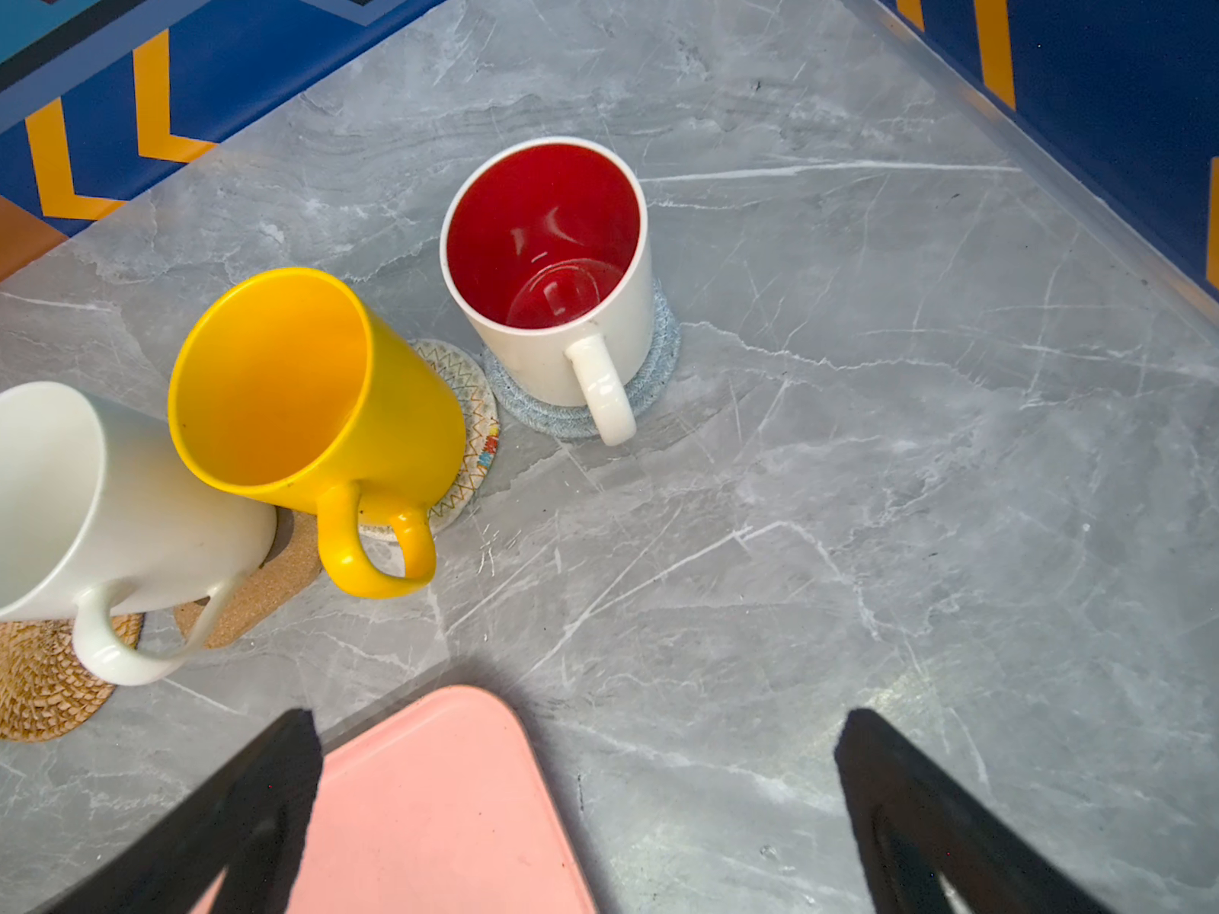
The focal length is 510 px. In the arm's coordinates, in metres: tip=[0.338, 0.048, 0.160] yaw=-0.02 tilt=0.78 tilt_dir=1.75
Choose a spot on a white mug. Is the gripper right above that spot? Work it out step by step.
White mug: at (11, 506)
Spot straight below the gripper: (643, 657)
Offset right in the image ≈ -0.249 m
Offset up in the image ≈ 0.060 m
Image right, in the arm's axes = (cos(yaw), sin(yaw)) = (cos(-0.02), sin(-0.02)) = (1.000, -0.020)
Image up, in the arm's axes = (-sin(yaw), cos(yaw)) = (0.020, 1.000)
Move = offset right · image right + offset up · image up = -0.249 · (1.000, -0.020) + 0.060 · (0.020, 1.000) = (-0.248, 0.065) m
Target = tip + move = (0.338, 0.048) + (-0.248, 0.065) = (0.090, 0.113) m
Length of the move = √((-0.248)² + 0.065²) = 0.256 m
Lined up (within 0.02 m)? 0.256 ≥ 0.02, so no
